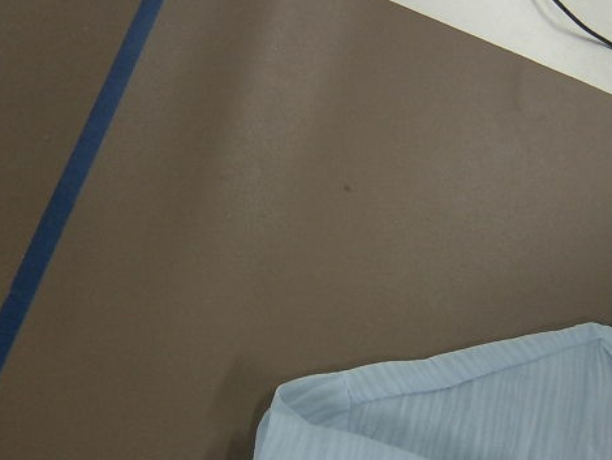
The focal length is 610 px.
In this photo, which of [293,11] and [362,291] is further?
[293,11]

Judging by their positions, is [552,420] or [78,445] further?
[552,420]

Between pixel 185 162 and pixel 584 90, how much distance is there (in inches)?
9.25

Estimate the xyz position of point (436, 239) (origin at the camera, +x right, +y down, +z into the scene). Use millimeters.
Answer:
(66, 5, 304)

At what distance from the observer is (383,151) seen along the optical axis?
1.019ft

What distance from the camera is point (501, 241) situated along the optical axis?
0.311m

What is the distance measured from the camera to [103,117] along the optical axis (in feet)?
0.926

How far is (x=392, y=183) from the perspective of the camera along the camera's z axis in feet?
1.007

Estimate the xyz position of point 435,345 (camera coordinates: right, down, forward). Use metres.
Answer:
(0.062, 0.056, 0.288)

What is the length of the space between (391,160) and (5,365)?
7.77 inches

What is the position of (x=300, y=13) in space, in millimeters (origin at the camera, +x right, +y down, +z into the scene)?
(-3, -114, 322)

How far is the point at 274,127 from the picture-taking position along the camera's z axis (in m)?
0.300

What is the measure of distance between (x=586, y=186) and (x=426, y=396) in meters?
0.152

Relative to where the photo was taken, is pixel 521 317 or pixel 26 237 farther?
pixel 521 317

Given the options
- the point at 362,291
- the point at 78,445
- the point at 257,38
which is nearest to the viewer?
the point at 78,445

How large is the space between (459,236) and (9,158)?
0.213 meters

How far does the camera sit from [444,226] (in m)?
0.307

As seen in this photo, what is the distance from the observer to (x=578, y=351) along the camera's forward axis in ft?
0.993

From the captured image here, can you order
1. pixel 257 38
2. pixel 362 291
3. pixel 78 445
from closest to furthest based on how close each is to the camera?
1. pixel 78 445
2. pixel 362 291
3. pixel 257 38

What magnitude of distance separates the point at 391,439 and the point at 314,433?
38 millimetres

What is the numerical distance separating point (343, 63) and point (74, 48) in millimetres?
132

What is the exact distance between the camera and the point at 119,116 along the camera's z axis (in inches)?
11.18

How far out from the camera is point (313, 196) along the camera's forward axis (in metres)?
0.295
